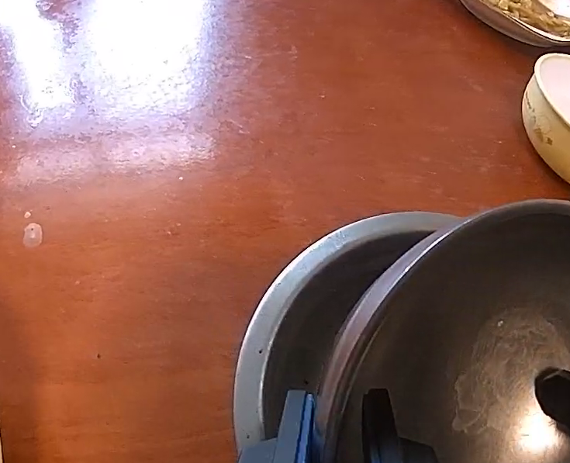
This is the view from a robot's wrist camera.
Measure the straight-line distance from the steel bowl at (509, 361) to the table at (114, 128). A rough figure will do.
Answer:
22 cm
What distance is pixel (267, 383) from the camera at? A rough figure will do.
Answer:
13 cm
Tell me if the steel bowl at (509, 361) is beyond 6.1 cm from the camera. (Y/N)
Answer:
Y
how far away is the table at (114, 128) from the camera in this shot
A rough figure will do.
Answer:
24 cm
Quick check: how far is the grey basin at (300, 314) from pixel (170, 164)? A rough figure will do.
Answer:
13 cm
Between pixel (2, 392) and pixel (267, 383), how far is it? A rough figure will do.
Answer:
12 cm
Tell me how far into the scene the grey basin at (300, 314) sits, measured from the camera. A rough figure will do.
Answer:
14 cm
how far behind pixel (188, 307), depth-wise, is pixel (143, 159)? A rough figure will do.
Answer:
4 cm
